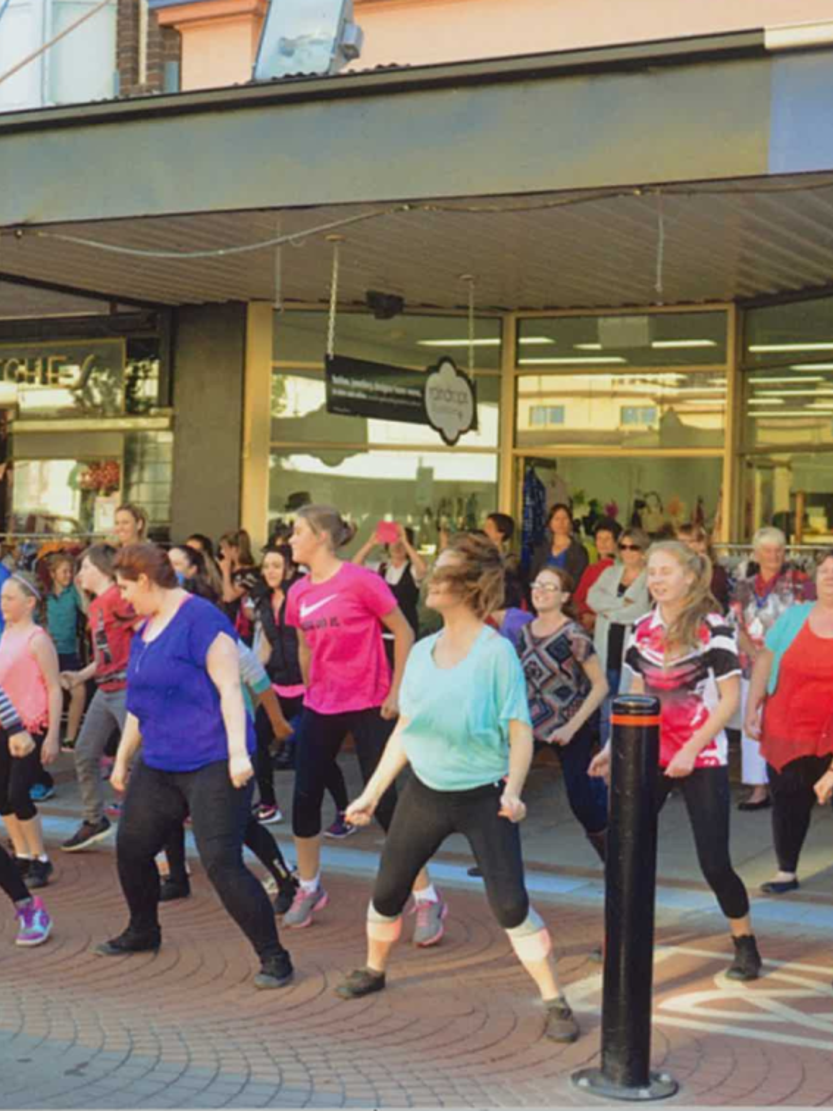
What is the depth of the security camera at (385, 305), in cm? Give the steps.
Opposite edges: (365, 305), (405, 305)
Physical span ≈ 37.1 cm
Span in pixels = 405 − 365 = 40 px
Focal length ≈ 1660 px
Distance from the camera = focal length × physical span / span in pixels = 1660 × 37.1 / 40 = 1539.7 cm
